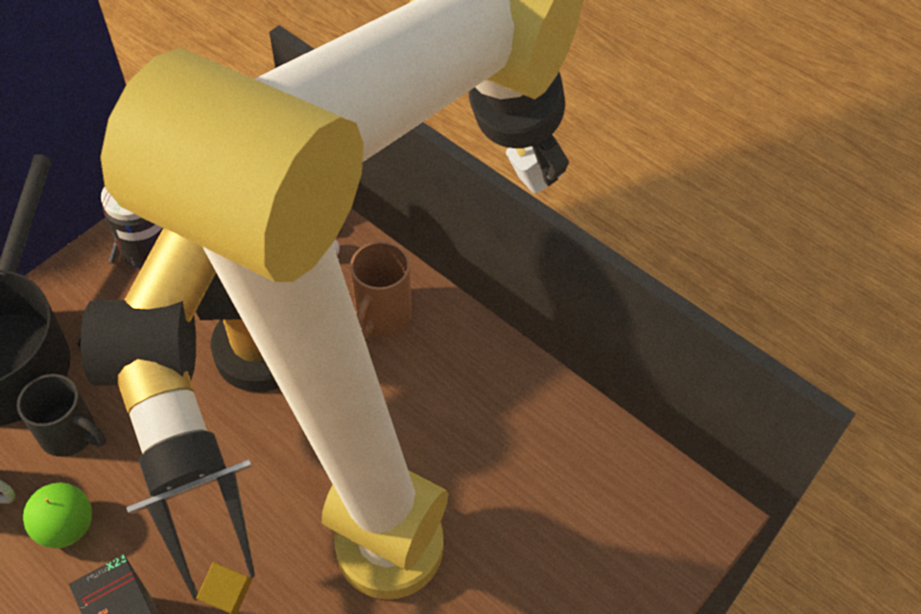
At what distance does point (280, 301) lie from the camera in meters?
0.647

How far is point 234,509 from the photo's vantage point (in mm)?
1117

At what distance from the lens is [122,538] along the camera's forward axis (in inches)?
49.40

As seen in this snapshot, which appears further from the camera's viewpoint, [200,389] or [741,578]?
[741,578]

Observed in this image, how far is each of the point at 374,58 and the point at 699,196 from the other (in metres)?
2.202

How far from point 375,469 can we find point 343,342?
0.794 feet

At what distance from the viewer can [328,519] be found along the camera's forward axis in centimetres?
113.9

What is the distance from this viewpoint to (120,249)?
144.6 cm

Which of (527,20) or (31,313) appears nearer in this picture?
(527,20)

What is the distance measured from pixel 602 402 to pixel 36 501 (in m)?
0.669

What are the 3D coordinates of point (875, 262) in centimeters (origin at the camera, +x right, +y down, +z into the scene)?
(99.6, -10.7, 263.4)

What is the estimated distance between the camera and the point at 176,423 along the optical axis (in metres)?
1.115

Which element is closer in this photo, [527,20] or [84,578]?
[527,20]

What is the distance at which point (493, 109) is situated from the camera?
0.942 m

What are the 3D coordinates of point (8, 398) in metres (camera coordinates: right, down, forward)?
(-0.533, 0.108, 1.293)

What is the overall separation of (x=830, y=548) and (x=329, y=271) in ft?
6.052

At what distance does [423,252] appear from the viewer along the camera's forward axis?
5.525 feet
